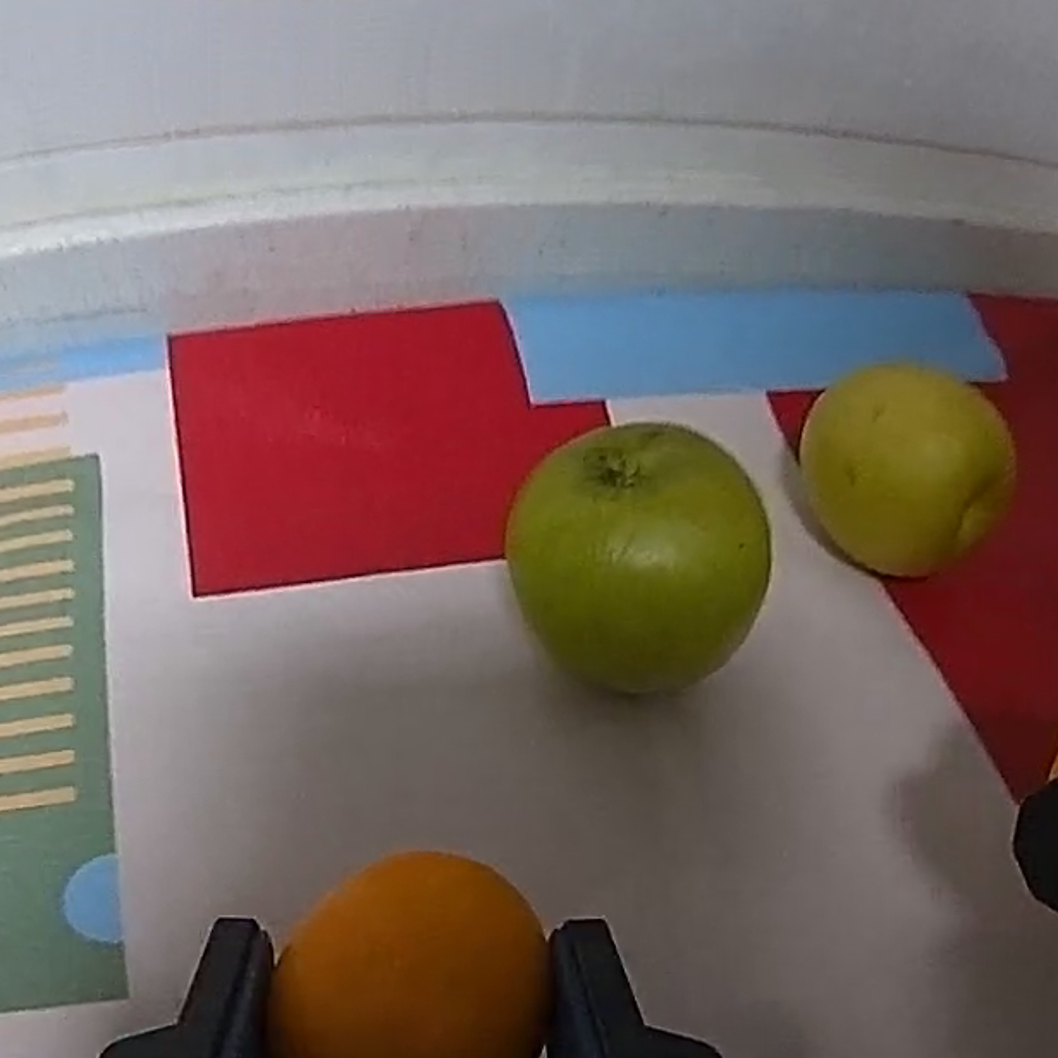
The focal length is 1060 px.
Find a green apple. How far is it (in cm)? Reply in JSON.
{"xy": [635, 541], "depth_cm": 17.4}
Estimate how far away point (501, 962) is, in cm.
11.0
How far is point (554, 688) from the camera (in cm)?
20.3
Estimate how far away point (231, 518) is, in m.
0.227
